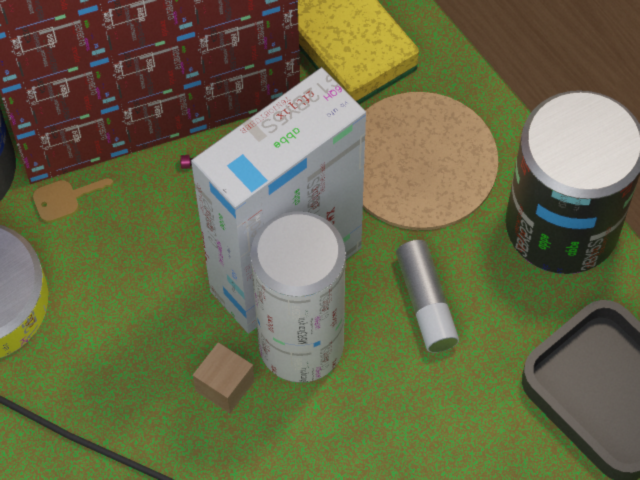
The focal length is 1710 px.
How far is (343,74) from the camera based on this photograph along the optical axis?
113.5 centimetres

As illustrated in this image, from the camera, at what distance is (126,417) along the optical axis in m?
1.05

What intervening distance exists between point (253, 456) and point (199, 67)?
0.24m

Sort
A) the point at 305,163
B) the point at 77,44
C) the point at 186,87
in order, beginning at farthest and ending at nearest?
the point at 186,87 > the point at 77,44 > the point at 305,163

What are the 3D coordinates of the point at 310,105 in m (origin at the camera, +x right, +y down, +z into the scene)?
(-0.005, -0.075, 0.954)

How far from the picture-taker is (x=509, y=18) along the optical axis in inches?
84.75

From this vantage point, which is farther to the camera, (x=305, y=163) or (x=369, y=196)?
(x=369, y=196)

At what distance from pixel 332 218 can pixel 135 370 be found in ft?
0.52

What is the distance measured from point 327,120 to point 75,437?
25.8 cm

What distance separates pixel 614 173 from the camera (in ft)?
3.29

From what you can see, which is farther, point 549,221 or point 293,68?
point 293,68

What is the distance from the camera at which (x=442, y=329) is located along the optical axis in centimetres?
105.5

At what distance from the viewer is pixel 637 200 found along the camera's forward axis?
80.07 inches

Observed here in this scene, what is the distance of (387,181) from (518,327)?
131mm

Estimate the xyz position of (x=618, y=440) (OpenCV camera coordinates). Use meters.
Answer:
(0.182, 0.122, 1.041)

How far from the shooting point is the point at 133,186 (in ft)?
3.69

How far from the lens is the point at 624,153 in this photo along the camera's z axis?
3.310ft

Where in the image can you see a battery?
(427, 296)

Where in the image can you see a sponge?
[355, 44]
